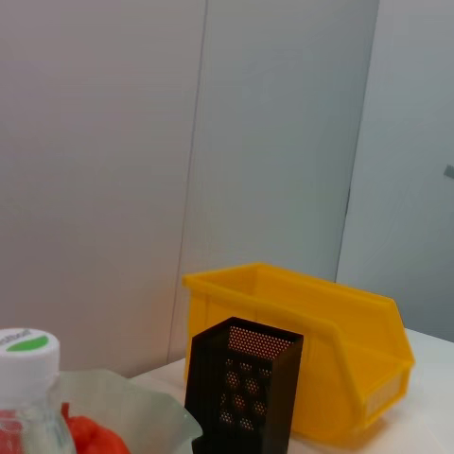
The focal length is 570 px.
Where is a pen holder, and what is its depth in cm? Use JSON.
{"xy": [241, 388], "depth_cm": 44.5}
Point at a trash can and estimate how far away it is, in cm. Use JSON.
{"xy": [312, 351], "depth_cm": 52.3}
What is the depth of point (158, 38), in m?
0.568
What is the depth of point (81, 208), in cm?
52.5
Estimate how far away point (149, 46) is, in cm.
56.0
